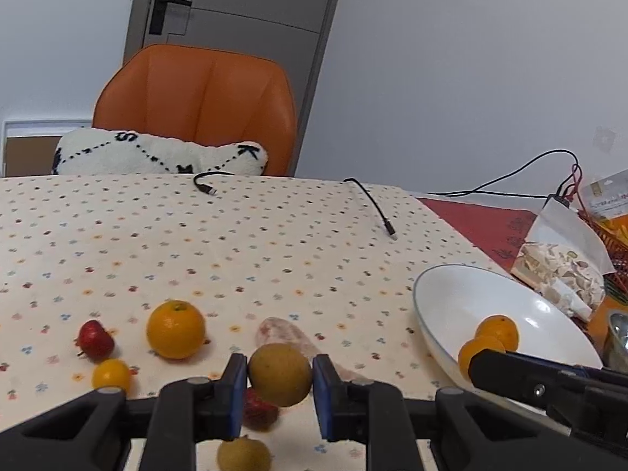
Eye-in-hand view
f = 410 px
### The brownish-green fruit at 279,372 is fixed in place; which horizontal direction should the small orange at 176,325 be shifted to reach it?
right

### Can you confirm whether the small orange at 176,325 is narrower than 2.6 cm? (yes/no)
No.

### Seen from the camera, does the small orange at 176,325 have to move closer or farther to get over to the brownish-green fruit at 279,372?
closer

